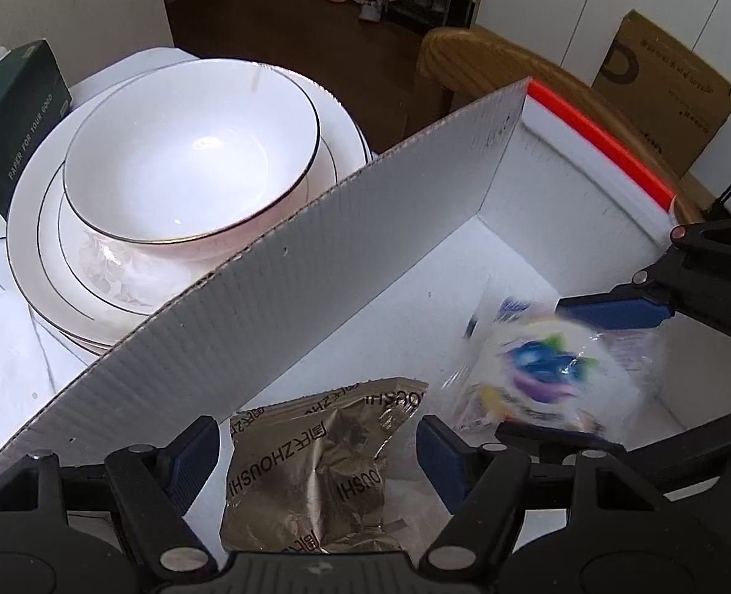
Input: What's the distance to the foil packet at (317,475) from the camera position? Measure in centimeters. Format: JSON
Output: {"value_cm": 14.6}
Input: Is the surface at (306,263) set back farther from the camera than the surface at (530,244)? Format: JSON
Output: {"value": false}
Input: Is the surface at (573,563) less than 10 cm from the camera? Format: JSON
Output: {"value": true}
